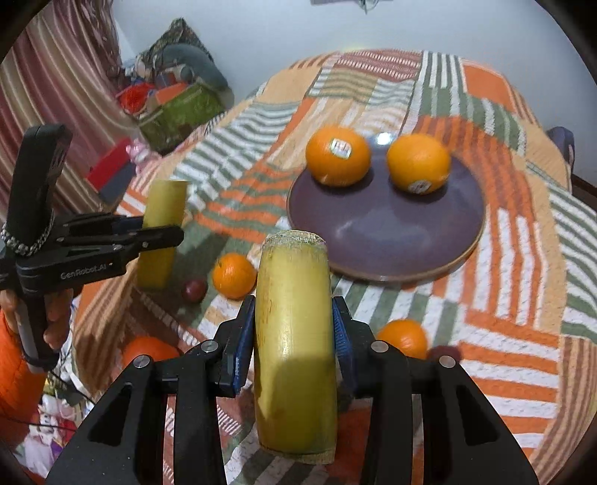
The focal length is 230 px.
Query: Work out how far the surface at 180,167 is from the surface at 388,237.
1. 60.4 in
2. 27.6 in
3. 12.6 in
4. 5.7 in
Result: 3.
Query: Measured from the camera, is the surface at 241,421 farther than the surface at 388,237?
1. Yes
2. No
Result: 2.
Query: Estimate how far from the lens the surface at 180,167 is.
1. 6.6 in
2. 12.7 in
Result: 2.
Query: How far from the camera would you say the surface at 358,54 is?
1. 9.3 in
2. 14.9 in
3. 5.8 in
4. 24.0 in
Result: 2.
